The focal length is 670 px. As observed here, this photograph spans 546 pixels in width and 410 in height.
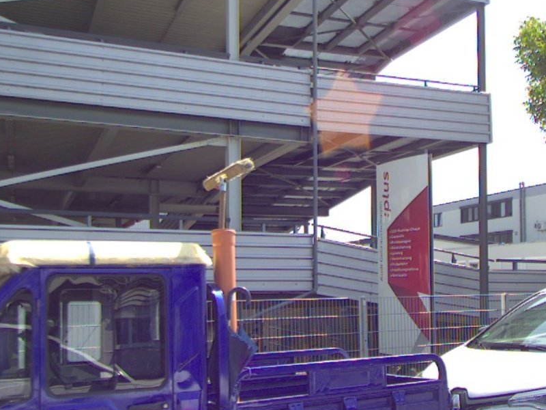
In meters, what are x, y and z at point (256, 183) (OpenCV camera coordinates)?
(-0.47, -0.57, 19.34)

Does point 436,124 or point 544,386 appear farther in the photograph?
point 436,124

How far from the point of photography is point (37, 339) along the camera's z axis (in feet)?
9.07

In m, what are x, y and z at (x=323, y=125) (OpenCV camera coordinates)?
(1.02, -1.51, 13.52)

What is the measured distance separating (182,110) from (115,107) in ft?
3.95

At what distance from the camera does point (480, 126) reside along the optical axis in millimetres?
14912

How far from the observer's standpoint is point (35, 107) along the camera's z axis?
11705mm

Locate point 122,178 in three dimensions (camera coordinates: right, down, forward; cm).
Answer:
(-442, -73, 2007)

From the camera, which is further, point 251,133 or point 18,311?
point 251,133

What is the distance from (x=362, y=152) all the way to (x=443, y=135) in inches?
119

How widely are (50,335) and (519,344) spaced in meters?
3.38

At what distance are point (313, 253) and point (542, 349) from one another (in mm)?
8618

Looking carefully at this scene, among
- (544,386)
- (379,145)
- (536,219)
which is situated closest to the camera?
(544,386)

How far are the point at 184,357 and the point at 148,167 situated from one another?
1546 centimetres

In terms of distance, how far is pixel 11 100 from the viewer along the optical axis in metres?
11.5

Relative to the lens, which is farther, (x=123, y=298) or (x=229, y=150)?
(x=229, y=150)

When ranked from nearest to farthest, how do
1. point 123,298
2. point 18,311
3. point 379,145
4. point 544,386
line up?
point 18,311
point 123,298
point 544,386
point 379,145

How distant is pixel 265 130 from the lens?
521 inches

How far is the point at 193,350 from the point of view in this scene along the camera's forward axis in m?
3.13

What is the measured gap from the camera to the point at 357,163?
18265mm

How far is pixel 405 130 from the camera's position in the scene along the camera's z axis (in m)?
14.2

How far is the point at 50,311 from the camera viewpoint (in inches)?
113

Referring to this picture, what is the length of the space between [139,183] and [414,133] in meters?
9.21
